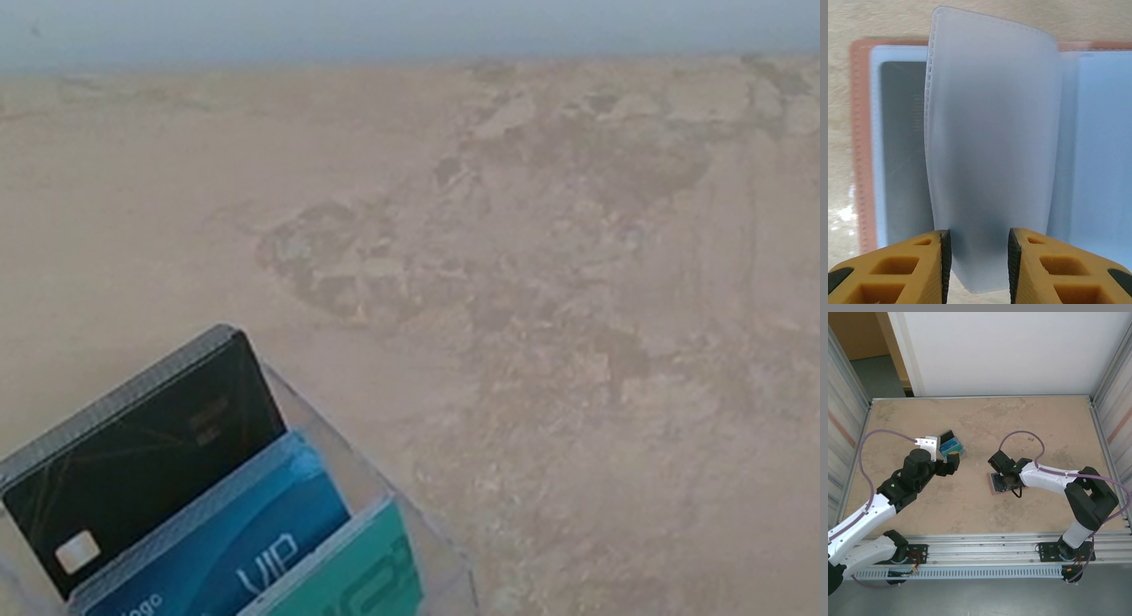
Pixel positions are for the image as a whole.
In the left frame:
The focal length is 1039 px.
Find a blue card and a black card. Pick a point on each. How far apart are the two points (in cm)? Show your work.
Blue card: pixel (231, 558), depth ≈ 30.2 cm
Black card: pixel (151, 450), depth ≈ 30.5 cm
Gap in the image plane ≈ 4.0 cm
Depth gap = 30.5 - 30.2 = 0.3 cm
Straight-line distance = sqrt(gap in the image plane^2 + depth gap^2) = sqrt(4.0^2 + 0.3^2) = 4.0 cm
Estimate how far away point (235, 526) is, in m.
0.30
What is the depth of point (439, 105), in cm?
54.9
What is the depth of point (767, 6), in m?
0.68
